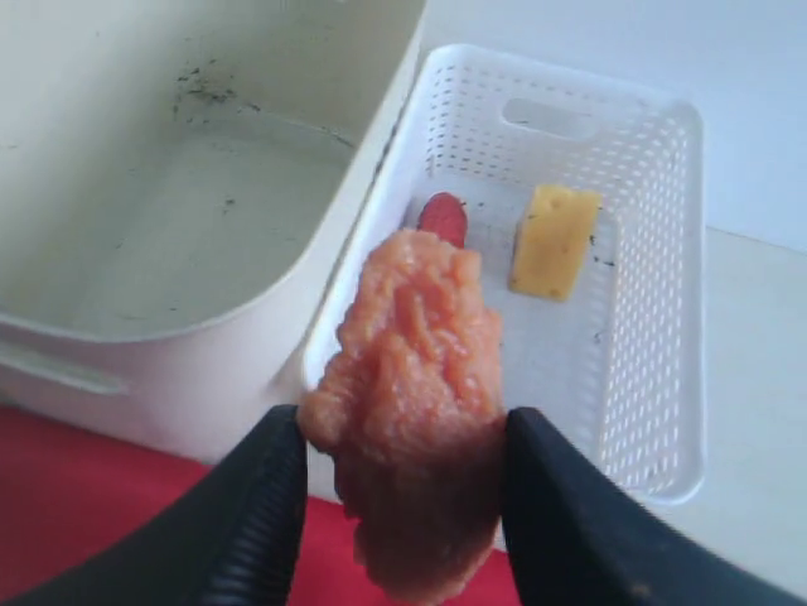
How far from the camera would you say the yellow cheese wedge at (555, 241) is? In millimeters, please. about 323 mm
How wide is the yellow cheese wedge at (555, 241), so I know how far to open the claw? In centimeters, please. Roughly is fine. about 4 cm
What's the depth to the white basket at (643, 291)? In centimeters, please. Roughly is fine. about 31 cm
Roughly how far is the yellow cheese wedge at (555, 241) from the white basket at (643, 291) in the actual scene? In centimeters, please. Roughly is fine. about 5 cm
